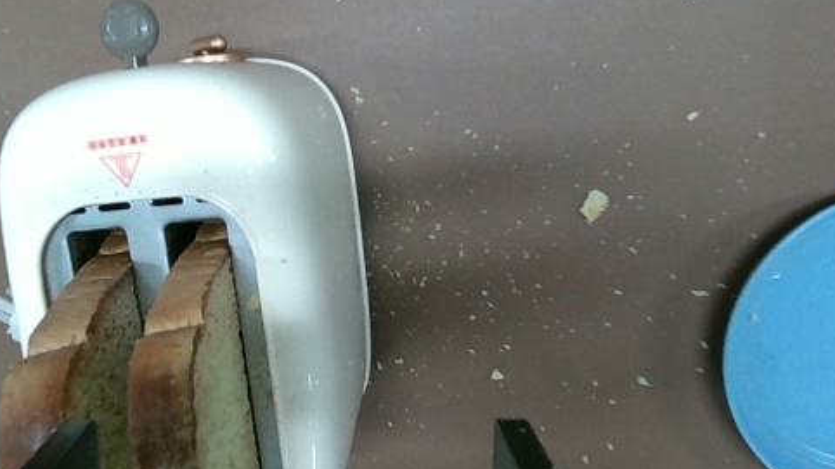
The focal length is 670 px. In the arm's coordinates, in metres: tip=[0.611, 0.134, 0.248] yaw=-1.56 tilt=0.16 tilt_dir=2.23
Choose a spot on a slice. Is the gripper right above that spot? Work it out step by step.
Slice: at (193, 442)
Spot straight below the gripper: (376, 204)
Error right in the picture ≈ -0.035 m
Error up in the picture ≈ -0.018 m
Picture right, in the arm's axes = (cos(yaw), sin(yaw)) = (cos(-1.56), sin(-1.56)) = (0.011, -1.000)
Picture up, in the arm's axes = (-sin(yaw), cos(yaw)) = (1.000, 0.011)
Move = error right × picture right + error up × picture up = -0.035 × (0.011, -1.000) + (-0.018) × (1.000, 0.011) = (-0.018, 0.035) m
New position = tip + move = (0.611, 0.134) + (-0.018, 0.035) = (0.593, 0.169) m
Distance to move = √((-0.018)² + 0.035²) = 0.039 m
Lined up (within 0.02 m)? 0.039 ≥ 0.02, so no
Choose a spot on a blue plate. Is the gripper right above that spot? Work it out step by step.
Blue plate: at (806, 350)
Spot straight below the gripper: (376, 204)
Error right in the picture ≈ 0.254 m
Error up in the picture ≈ -0.087 m
Picture right, in the arm's axes = (cos(yaw), sin(yaw)) = (cos(-1.56), sin(-1.56)) = (0.011, -1.000)
Picture up, in the arm's axes = (-sin(yaw), cos(yaw)) = (1.000, 0.011)
Move = error right × picture right + error up × picture up = 0.254 × (0.011, -1.000) + (-0.087) × (1.000, 0.011) = (-0.084, -0.255) m
New position = tip + move = (0.611, 0.134) + (-0.084, -0.255) = (0.527, -0.121) m
Distance to move = √((-0.084)² + (-0.255)²) = 0.268 m
Lined up (within 0.02 m)? 0.268 ≥ 0.02, so no
